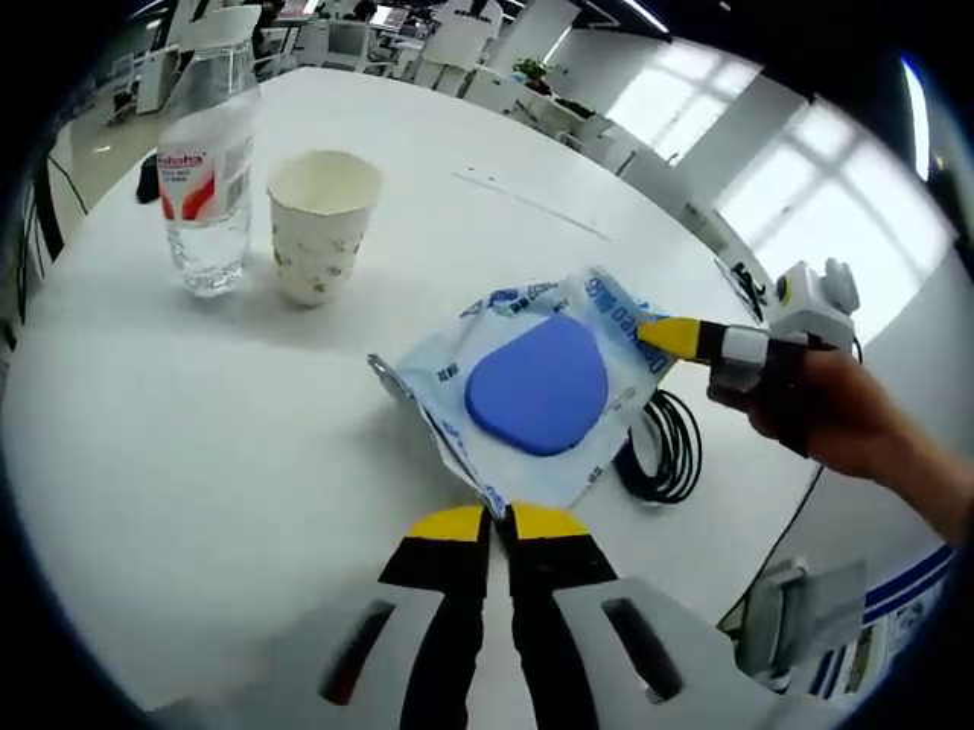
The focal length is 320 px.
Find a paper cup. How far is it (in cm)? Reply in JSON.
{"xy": [323, 193], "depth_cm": 15.4}
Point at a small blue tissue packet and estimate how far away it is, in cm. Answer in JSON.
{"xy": [512, 457], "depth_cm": 15.3}
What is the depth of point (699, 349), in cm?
18.4
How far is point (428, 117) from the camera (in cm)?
47.7
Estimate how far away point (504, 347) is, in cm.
18.9
